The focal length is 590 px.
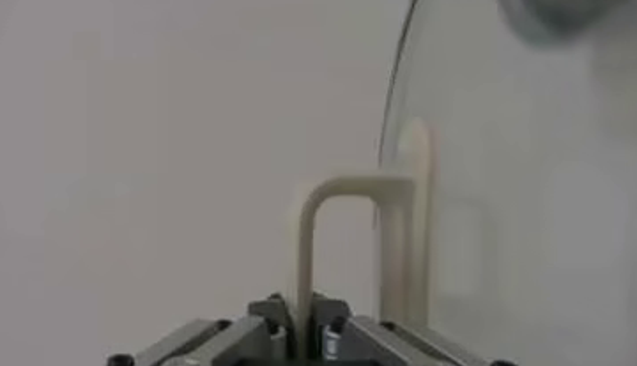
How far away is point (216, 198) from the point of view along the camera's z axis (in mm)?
562

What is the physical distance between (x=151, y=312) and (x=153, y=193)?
119 millimetres

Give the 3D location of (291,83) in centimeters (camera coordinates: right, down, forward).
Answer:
(-2.7, -9.3, 54.9)

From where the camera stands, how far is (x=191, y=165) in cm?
56.0

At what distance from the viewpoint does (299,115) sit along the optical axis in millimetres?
551

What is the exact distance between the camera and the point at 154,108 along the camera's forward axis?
556 millimetres

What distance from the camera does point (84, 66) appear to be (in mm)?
555

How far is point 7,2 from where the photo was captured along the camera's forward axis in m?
0.56

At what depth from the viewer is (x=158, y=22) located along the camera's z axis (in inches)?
21.60

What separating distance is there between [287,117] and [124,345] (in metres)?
0.28

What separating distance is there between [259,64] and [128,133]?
0.477 feet

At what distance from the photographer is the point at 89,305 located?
0.58 m

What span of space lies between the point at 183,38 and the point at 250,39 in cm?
6.6

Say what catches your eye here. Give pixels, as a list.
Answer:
- cover (625,294)

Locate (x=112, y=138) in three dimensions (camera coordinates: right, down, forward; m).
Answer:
(-0.204, -0.044, 0.561)
